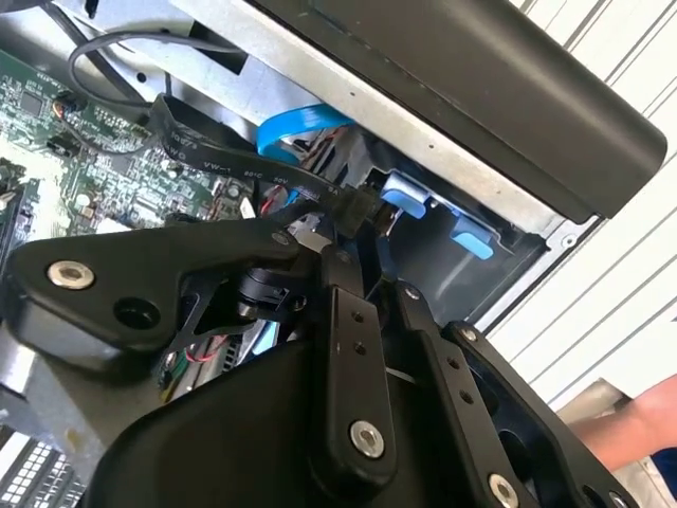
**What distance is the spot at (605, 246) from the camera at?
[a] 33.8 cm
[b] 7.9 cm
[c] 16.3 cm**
[a]

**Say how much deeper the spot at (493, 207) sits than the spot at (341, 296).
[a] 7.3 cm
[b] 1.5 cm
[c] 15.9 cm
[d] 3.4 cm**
[d]

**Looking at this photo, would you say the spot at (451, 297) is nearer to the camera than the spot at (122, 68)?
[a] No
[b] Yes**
[b]

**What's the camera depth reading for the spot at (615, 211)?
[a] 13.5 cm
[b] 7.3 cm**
[a]

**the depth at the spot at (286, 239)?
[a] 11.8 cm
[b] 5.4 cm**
[a]

